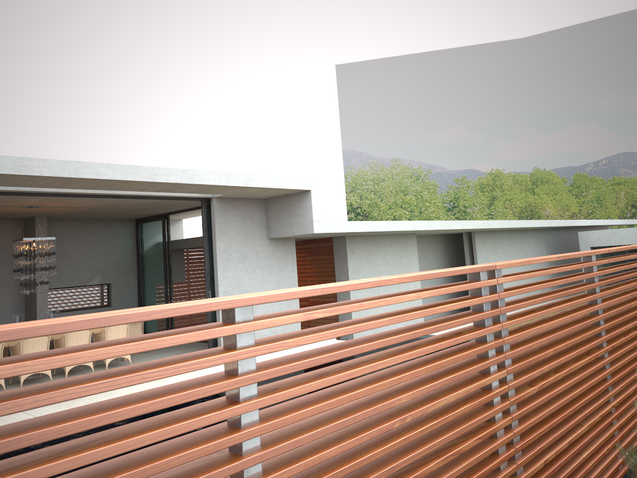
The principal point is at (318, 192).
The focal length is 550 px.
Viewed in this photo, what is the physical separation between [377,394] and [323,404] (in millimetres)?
483

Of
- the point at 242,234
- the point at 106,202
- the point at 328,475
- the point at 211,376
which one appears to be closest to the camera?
the point at 211,376

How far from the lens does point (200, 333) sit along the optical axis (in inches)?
67.7

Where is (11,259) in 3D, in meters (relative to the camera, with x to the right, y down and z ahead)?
(-7.31, 1.58, 13.09)

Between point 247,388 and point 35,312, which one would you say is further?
point 35,312

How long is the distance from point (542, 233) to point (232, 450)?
961 inches

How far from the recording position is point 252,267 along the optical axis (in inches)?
480

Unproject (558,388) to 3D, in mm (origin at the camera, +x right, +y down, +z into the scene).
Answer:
(1588, 1289, 3632)

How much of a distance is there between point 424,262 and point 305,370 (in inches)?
447

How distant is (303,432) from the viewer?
78.9 inches

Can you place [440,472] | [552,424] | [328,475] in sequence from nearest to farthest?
[328,475] < [440,472] < [552,424]

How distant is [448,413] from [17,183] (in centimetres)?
773

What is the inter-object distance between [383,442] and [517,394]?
126 cm

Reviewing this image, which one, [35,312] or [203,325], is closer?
[203,325]

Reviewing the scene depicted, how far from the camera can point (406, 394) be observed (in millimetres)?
2433

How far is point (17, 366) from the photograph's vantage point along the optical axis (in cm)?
134

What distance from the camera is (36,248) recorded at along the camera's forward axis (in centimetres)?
1077

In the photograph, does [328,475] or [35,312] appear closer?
[328,475]

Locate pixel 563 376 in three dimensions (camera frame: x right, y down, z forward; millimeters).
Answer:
(1643, 1234, 3689)

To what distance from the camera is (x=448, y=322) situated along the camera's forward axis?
2777 millimetres

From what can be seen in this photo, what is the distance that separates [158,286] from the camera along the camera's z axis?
14572 mm

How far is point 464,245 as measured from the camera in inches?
783

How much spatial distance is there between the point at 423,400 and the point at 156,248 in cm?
1304
